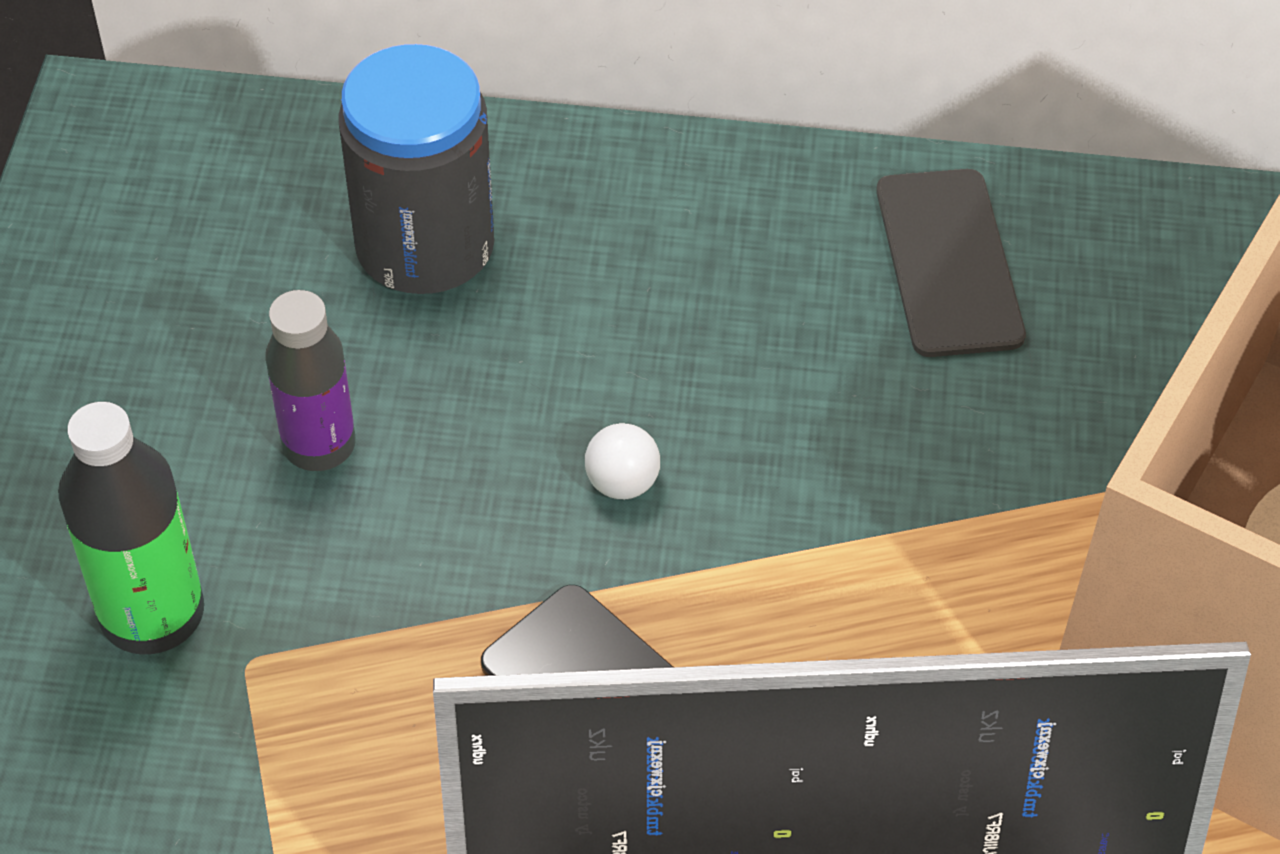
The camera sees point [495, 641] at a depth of 1.32 meters.
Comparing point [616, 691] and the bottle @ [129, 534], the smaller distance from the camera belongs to point [616, 691].
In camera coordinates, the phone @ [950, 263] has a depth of 1.48 meters.
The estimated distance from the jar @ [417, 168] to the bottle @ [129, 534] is 0.28 meters.
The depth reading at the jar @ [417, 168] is 1.38 meters.
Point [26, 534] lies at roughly 1.37 meters from the camera.
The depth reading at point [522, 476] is 1.40 meters.
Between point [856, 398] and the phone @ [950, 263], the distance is 0.12 meters.
